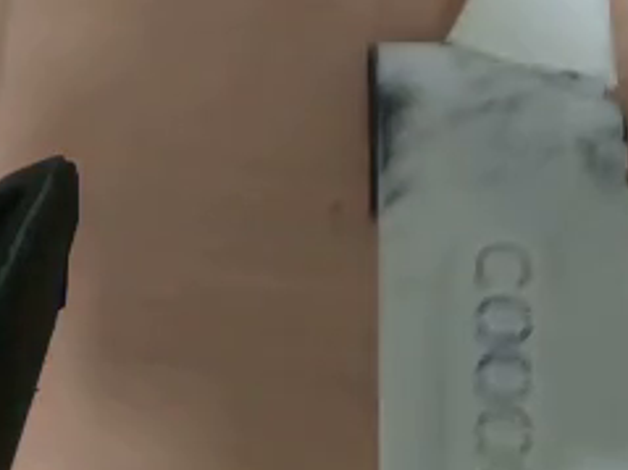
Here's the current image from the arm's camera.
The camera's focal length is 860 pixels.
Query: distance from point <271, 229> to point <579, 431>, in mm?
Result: About 64 mm apart.
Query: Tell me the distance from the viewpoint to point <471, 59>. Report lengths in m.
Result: About 0.146 m from the camera.
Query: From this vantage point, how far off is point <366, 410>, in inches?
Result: Approximately 6.0 in.
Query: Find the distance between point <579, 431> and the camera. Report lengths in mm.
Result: Around 138 mm.
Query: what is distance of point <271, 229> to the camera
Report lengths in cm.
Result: It's roughly 15.9 cm from the lens.
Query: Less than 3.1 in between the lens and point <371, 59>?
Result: no
